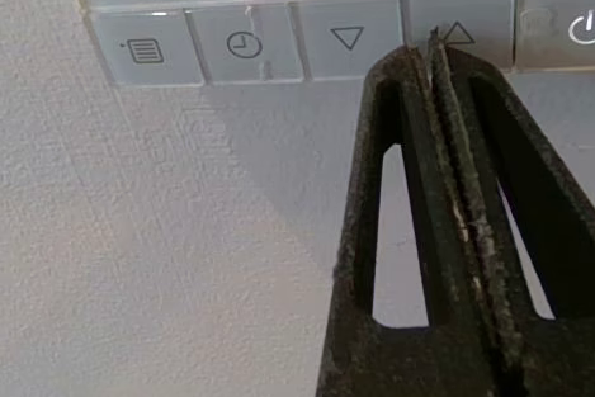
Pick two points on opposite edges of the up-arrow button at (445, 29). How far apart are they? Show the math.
True size ~ 1.5 cm
Endpoints: (405, 29), (513, 29)
Size in pixels = 513 - 405 = 108 px
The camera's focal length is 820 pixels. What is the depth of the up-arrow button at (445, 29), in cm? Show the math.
Distance = focal length * true size / size in pixels = 820 * 1.5 / 108 = 11.4 cm
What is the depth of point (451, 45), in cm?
11.9
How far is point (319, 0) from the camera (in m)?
0.115
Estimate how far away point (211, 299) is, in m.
0.190
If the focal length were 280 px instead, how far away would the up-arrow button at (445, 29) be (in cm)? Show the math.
Distance = focal length * true size / size in pixels = 280 * 1.5 / 108 = 3.9 cm
